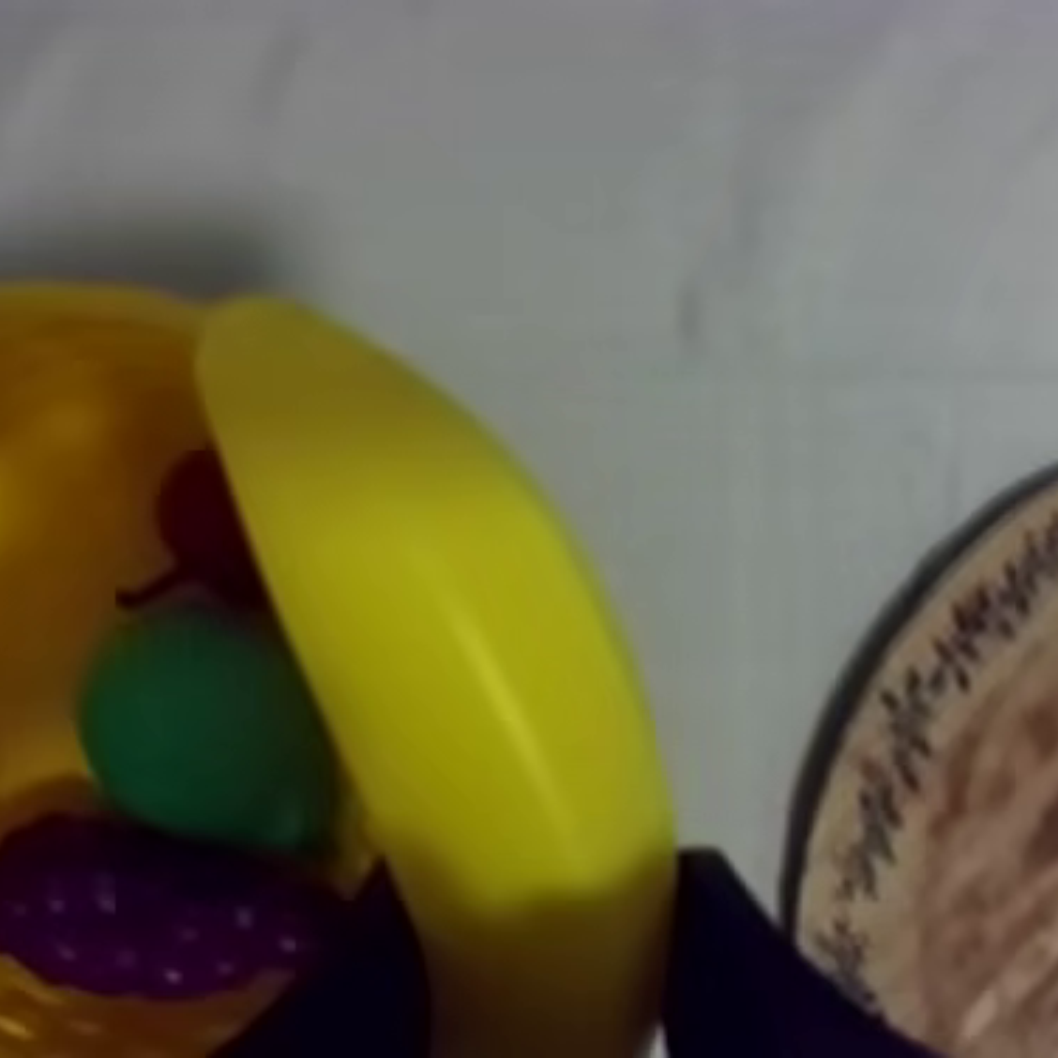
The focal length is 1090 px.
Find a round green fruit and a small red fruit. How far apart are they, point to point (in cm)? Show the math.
Round green fruit: at (201, 727), depth ≈ 28.9 cm
Small red fruit: at (201, 519), depth ≈ 31.2 cm
Difference across the image ≈ 5.8 cm
Depth difference = 31.2 - 28.9 = 2.3 cm
Total distance = sqrt(difference across the image^2 + depth difference^2) = sqrt(5.8^2 + 2.3^2) = 6.2 cm
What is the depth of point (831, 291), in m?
0.359
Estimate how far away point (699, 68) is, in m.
0.354
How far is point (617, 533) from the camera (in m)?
0.357
